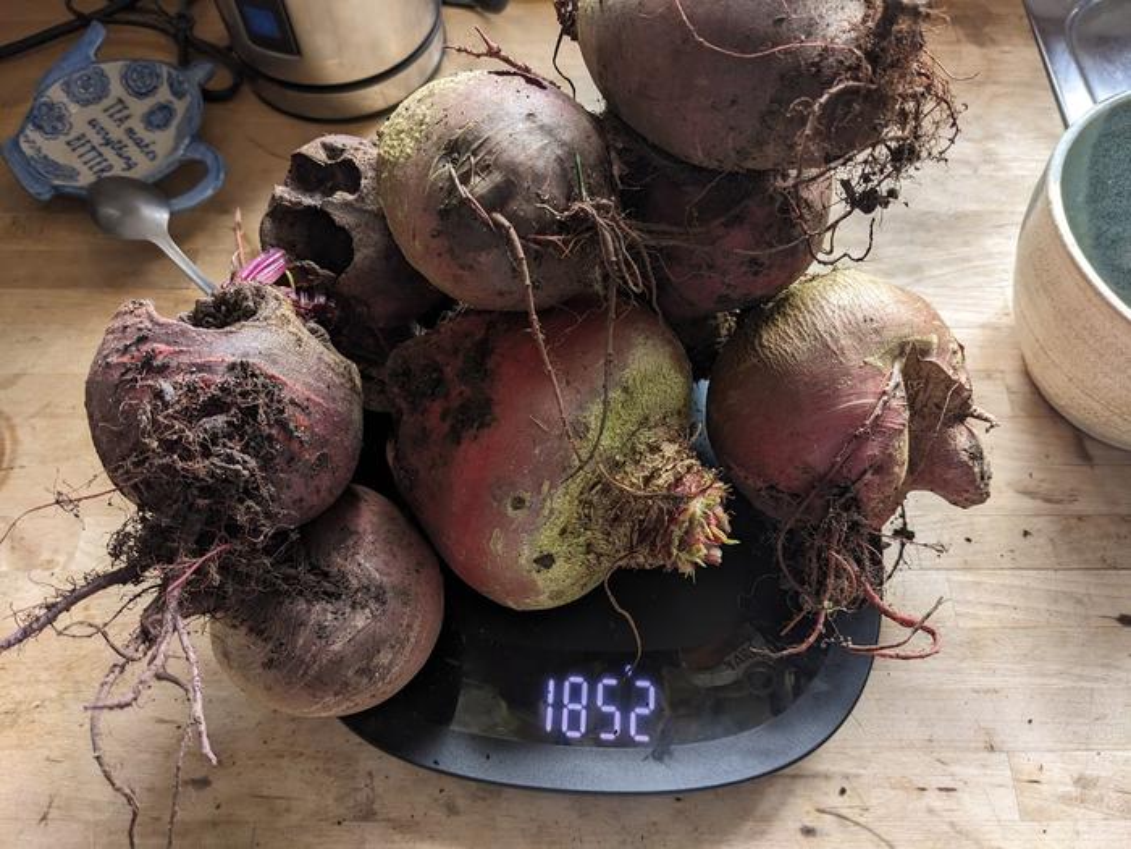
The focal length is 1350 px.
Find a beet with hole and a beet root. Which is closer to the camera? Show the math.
Beet with hole: at (344, 244), depth ~ 43.1 cm
Beet root: at (844, 434), depth ~ 38.9 cm
Depths: 38.9 < 43.1
Closer: beet root
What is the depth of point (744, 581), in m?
0.440
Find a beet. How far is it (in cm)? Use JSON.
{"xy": [535, 468], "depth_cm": 38.5}
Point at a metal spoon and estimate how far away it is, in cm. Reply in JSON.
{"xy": [139, 219], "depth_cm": 54.9}
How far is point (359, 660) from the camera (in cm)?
39.1
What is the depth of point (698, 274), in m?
0.396
